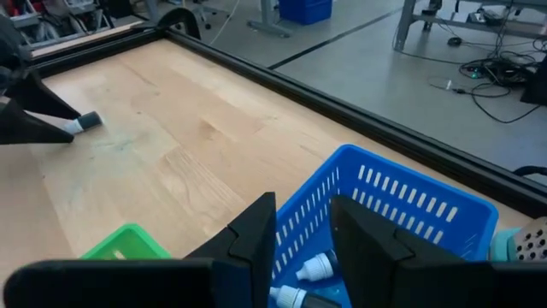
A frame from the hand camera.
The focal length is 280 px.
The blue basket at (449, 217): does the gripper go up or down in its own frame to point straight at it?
To aim directly at the blue basket at (449, 217), the end effector must shift, in its own frame, down.
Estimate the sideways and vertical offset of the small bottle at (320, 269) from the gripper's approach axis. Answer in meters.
It's 0.022 m right and 0.089 m down in the gripper's frame.
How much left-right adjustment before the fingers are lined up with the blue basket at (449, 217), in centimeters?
11.7 cm right, approximately.
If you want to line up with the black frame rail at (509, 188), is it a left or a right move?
That's right.
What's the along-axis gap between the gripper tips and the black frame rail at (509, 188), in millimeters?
116 mm along the approach axis.
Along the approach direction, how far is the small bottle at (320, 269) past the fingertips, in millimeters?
Close to 61 mm.
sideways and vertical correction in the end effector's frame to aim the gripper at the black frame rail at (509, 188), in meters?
Move 0.191 m right and 0.054 m down.
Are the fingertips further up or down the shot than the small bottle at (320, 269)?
In the shot, the fingertips appear further up.
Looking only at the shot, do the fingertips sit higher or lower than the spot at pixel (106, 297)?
In the shot, the fingertips appear higher than the spot at pixel (106, 297).
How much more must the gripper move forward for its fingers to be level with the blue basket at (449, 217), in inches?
Approx. 3.0 in.
